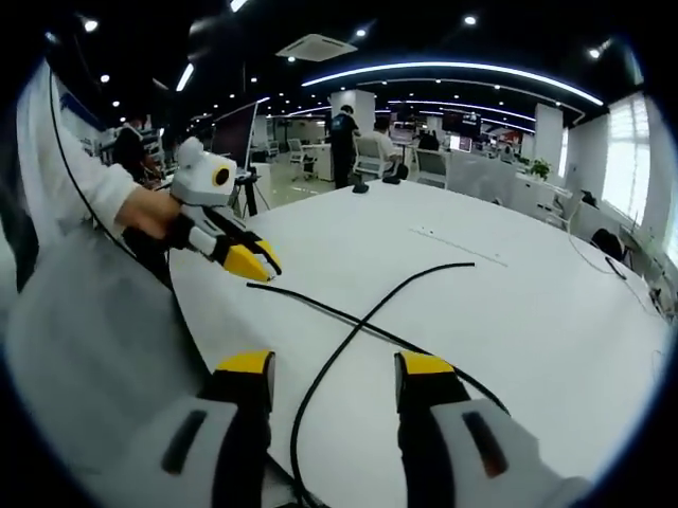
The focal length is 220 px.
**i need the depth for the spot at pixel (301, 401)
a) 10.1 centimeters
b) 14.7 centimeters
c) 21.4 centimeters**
c

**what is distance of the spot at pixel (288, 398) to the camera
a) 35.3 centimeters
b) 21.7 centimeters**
b

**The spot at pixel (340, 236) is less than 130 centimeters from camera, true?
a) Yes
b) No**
a

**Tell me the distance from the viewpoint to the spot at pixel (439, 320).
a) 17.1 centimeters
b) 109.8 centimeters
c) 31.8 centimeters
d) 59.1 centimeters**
c

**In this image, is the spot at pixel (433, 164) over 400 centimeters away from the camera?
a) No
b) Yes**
a

